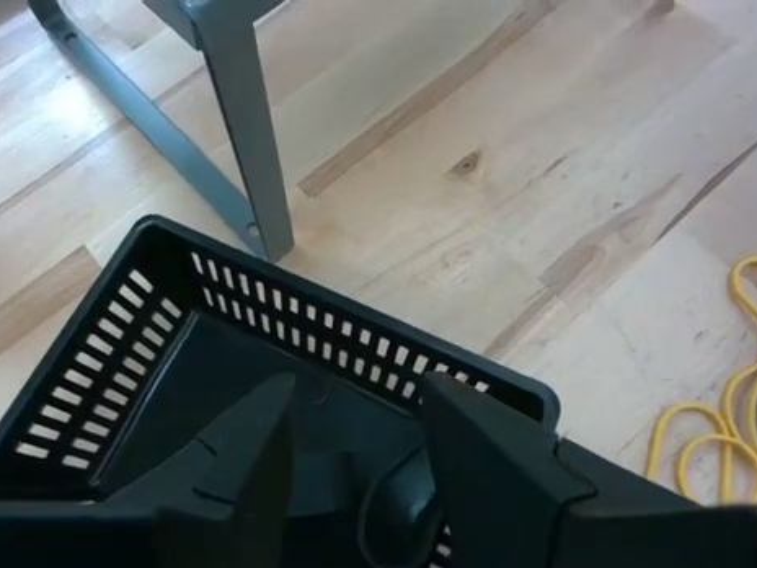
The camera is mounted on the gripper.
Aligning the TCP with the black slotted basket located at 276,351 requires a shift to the left.
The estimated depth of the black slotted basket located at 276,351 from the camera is 221 mm.
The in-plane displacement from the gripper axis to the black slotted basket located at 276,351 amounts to 26 mm left and 41 mm down.
